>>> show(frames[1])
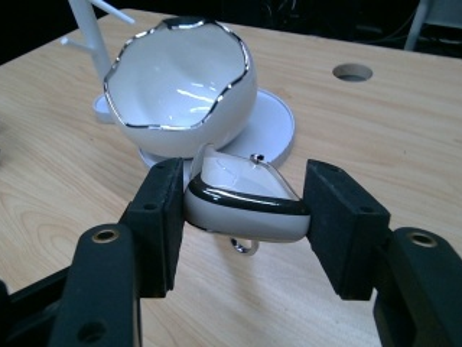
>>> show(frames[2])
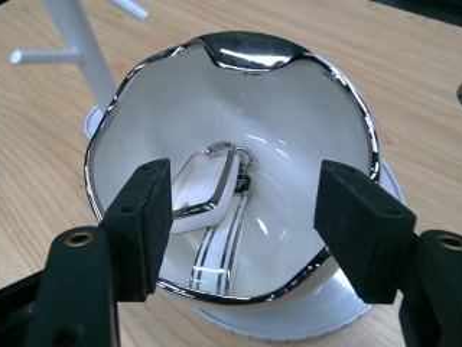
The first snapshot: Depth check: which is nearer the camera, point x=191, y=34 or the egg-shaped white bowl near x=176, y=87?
Point x=191, y=34

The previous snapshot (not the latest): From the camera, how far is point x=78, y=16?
Around 312 mm

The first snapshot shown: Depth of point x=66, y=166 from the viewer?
Around 331 mm

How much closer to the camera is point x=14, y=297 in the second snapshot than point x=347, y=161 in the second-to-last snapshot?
240 mm

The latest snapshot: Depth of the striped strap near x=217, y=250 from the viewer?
Around 153 mm

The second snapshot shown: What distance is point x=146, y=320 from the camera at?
Around 187 mm

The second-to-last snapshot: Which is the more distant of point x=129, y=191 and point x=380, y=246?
Point x=129, y=191

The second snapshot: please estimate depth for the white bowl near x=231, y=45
Around 137 mm

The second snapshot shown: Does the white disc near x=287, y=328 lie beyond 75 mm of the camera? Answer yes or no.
Yes

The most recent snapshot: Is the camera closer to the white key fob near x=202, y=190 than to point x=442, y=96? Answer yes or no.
Yes

